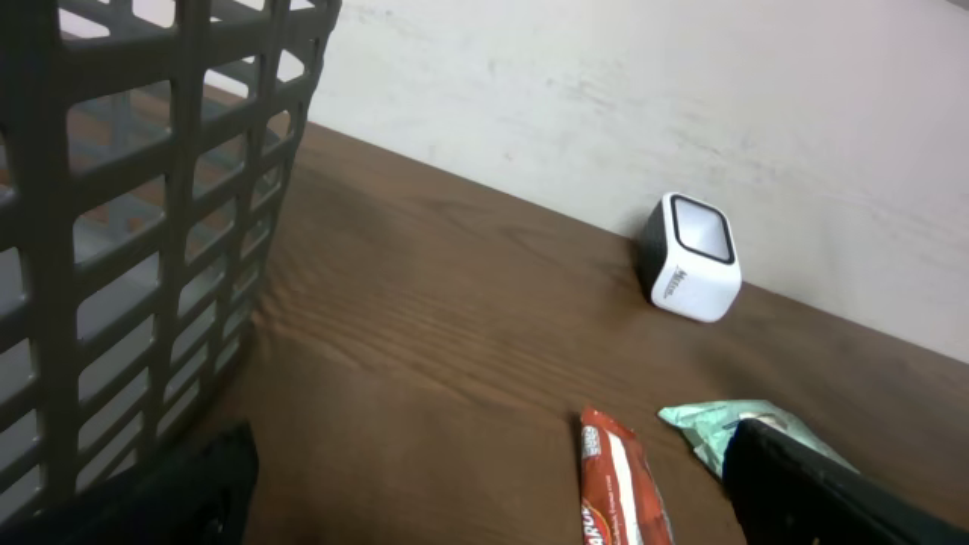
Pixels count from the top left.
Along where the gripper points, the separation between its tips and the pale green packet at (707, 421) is 20.5 cm.
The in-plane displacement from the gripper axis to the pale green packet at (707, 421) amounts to 16.2 cm right and 18.4 cm down.
